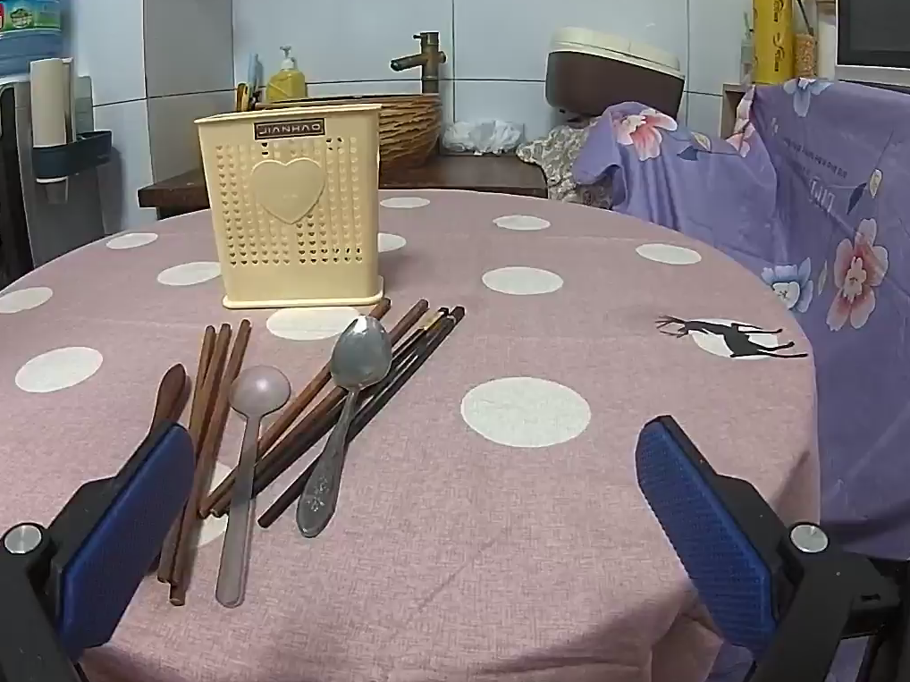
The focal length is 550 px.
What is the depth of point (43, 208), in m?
0.91
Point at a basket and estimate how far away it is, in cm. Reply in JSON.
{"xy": [409, 126], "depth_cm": 99.9}
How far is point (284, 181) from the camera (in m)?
0.40
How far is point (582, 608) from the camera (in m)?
0.16
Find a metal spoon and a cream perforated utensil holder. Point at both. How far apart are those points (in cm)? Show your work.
Metal spoon: pixel (359, 365), depth ≈ 30.8 cm
Cream perforated utensil holder: pixel (290, 179), depth ≈ 39.9 cm
Difference in the image plane ≈ 13.5 cm
Depth difference = 39.9 − 30.8 = 9.1 cm
Distance = √(difference in the image plane² + depth difference²) = √(13.5² + 9.1²) = 16.3 cm
